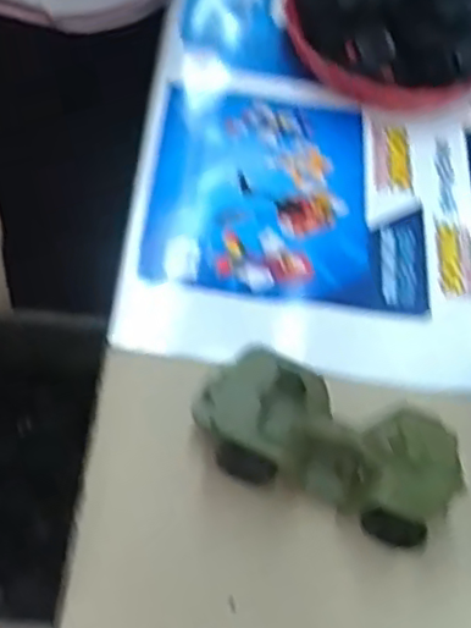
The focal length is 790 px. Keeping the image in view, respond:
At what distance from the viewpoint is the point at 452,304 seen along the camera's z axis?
0.694 meters

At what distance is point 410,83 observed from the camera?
0.819 m

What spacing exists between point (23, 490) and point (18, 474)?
2.4cm

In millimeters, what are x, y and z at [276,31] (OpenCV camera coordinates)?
(45, -314, 879)

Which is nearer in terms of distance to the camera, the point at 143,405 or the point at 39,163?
the point at 143,405

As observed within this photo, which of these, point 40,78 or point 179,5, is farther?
point 40,78

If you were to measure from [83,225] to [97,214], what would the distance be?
0.043 m

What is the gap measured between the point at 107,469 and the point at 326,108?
0.441m

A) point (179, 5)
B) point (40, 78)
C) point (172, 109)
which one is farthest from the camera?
point (40, 78)

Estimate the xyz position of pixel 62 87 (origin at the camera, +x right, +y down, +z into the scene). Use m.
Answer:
(-0.353, -0.463, 1.603)

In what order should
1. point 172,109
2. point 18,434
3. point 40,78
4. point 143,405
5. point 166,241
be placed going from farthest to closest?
point 40,78, point 18,434, point 172,109, point 166,241, point 143,405

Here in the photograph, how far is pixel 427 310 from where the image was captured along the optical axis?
0.689 m

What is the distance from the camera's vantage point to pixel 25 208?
5.785ft

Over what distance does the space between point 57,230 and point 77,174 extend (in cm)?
14.7

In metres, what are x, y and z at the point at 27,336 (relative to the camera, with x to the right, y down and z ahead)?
(-0.291, 0.031, 1.094)

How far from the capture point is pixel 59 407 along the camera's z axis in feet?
3.704

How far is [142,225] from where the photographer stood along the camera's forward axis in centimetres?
69.5

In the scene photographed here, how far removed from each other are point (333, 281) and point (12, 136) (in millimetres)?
1163

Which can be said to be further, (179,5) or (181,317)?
(179,5)

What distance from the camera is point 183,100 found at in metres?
0.768

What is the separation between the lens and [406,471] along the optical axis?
53.0 centimetres

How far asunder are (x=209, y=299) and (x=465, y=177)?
295mm

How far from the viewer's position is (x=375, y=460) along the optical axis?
0.533 m
